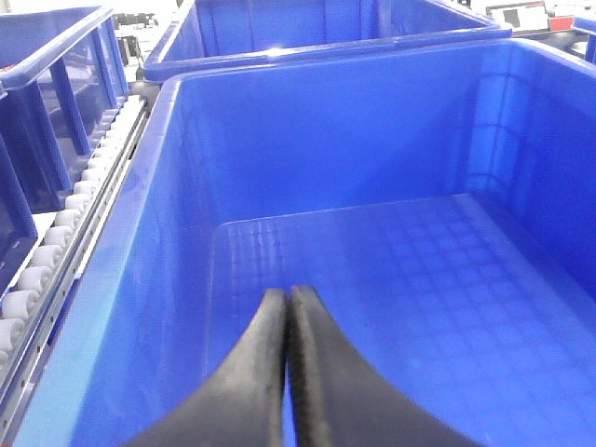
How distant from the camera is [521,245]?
423 mm

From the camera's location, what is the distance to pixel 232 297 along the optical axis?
0.391m

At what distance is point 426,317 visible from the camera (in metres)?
0.361

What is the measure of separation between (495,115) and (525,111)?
0.120 ft

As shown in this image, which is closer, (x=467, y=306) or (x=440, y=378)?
(x=440, y=378)

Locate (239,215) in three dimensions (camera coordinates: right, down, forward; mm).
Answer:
(-54, 11, 486)

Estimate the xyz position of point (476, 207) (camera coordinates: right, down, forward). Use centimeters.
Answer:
(19.3, 0.2, 48.2)

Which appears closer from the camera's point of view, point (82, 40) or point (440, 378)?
point (440, 378)

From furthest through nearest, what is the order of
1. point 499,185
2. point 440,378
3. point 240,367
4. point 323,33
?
1. point 323,33
2. point 499,185
3. point 440,378
4. point 240,367

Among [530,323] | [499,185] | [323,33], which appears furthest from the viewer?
[323,33]

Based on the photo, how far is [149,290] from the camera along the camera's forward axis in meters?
0.227

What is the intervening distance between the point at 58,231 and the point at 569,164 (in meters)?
0.512

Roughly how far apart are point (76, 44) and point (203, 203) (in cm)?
38.7

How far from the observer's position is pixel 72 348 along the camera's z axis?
15.7 cm

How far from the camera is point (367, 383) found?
7.5 cm

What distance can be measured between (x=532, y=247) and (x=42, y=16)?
2.658 ft

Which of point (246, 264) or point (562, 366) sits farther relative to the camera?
point (246, 264)

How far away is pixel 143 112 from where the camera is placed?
0.906m

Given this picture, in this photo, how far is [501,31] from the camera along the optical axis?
16.89 inches

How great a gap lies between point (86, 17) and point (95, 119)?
7.12 inches

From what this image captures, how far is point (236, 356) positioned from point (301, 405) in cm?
1.6

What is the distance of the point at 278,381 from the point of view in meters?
0.083

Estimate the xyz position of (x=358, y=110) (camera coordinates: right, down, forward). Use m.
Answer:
(0.065, -0.090, 0.439)
